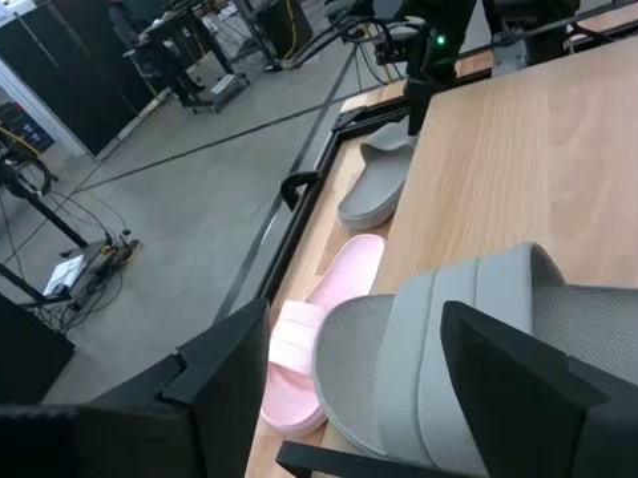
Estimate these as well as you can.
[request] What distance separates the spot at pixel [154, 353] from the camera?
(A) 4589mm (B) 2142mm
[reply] B
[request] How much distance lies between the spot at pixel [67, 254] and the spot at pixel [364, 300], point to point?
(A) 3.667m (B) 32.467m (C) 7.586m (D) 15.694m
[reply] A
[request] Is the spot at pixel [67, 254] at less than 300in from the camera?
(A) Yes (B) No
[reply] A
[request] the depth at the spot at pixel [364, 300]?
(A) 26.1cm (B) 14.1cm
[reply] A
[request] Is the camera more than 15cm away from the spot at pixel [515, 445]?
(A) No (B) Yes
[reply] A
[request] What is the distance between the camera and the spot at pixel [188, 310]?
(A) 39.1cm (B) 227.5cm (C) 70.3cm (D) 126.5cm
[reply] B
